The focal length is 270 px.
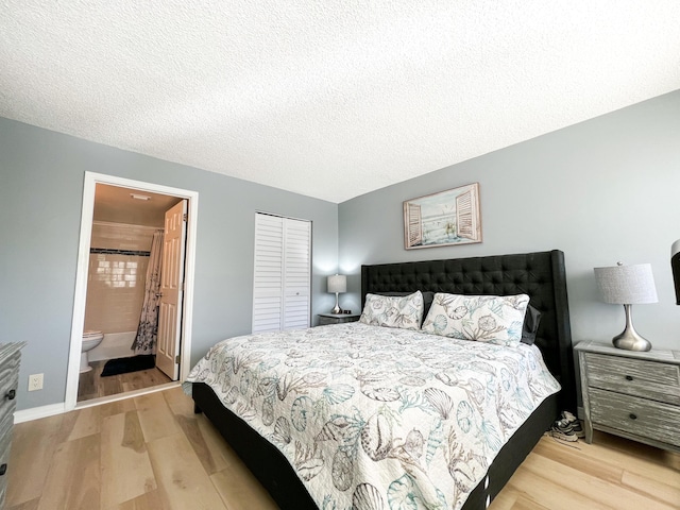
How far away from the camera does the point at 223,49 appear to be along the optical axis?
1571 millimetres

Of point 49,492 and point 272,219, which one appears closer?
point 49,492

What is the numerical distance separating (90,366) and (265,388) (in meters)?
3.84

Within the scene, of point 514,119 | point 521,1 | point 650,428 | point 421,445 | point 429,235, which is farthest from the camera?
point 429,235

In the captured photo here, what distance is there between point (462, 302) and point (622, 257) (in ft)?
3.80

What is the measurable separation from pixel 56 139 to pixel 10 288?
4.30 feet

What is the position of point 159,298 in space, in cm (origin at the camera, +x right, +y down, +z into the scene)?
(-264, 63, 402)

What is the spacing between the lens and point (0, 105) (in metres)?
2.06

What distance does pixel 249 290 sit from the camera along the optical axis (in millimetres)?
3469

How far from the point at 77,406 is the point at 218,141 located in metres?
2.66

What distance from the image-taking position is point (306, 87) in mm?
1871

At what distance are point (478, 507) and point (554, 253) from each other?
193 cm

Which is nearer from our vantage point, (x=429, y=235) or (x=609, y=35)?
(x=609, y=35)

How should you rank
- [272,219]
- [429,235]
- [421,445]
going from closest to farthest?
[421,445] → [429,235] → [272,219]

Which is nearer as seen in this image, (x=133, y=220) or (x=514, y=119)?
(x=514, y=119)

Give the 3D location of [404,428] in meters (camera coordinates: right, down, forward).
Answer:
(0.22, 0.60, 0.95)

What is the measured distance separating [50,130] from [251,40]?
222 cm

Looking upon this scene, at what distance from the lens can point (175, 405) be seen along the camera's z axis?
2453 mm

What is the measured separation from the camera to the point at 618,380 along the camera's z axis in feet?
5.70

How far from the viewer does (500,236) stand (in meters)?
2.67

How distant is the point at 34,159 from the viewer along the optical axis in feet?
7.60

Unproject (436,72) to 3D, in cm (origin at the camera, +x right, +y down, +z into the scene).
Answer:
(61, -115, 173)

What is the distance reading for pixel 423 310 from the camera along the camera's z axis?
275 cm
